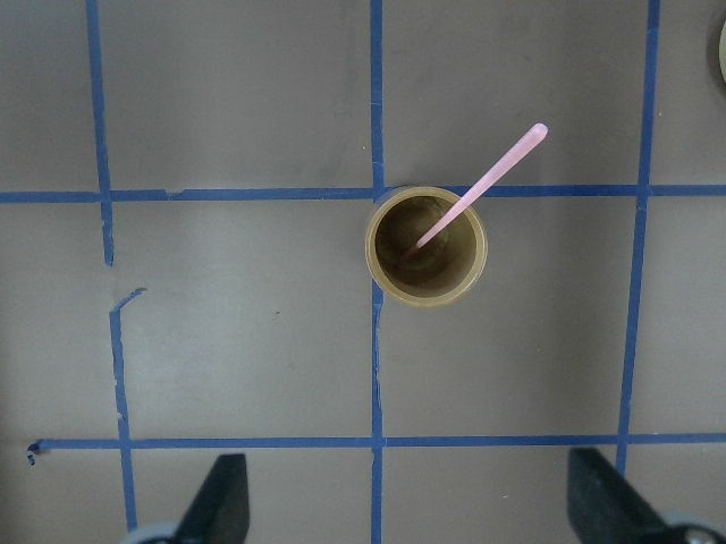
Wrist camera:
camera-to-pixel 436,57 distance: 17.9 inches
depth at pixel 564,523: 20.7 inches
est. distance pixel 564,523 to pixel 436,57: 18.3 inches
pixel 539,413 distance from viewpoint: 20.0 inches
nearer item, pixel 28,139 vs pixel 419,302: pixel 419,302
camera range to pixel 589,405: 19.9 inches
